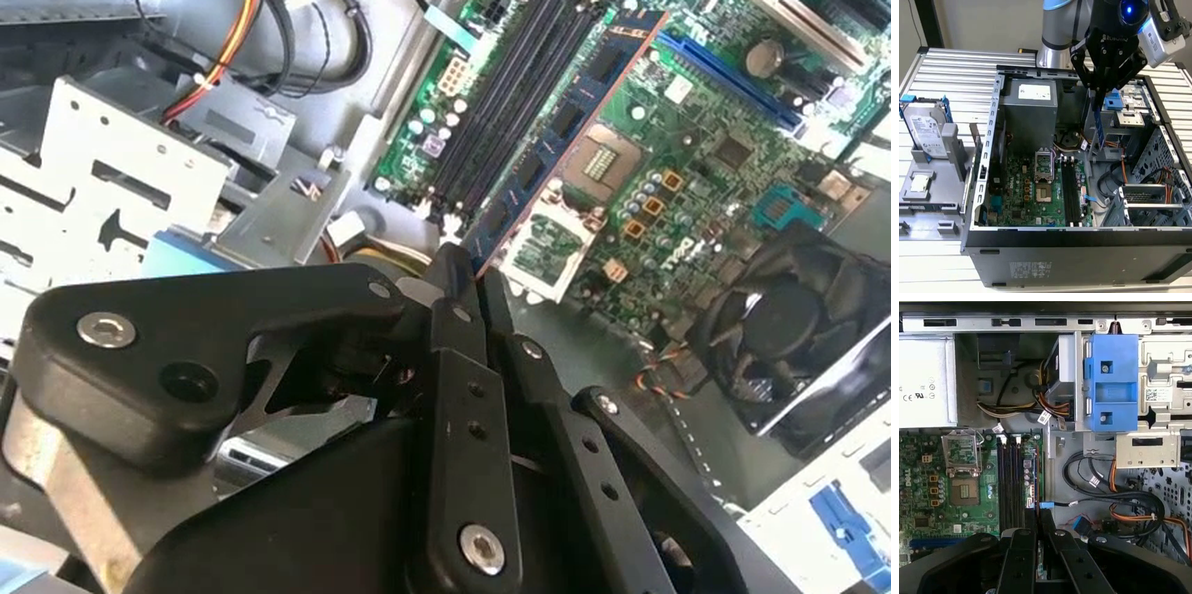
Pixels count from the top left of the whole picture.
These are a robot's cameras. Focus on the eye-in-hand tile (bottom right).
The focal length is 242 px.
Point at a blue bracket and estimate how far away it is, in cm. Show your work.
Location: (1110, 381)
Edge pixels: (1110, 334), (1110, 431)
Size in the image = 431 - 334 = 97 px
Physical size ~ 8.1 cm
Distance = focal length * physical size / size in the image = 242 * 8.1 / 97 = 20.2 cm
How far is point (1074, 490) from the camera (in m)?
0.382
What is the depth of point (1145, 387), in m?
0.215
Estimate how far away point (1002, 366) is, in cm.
21.6
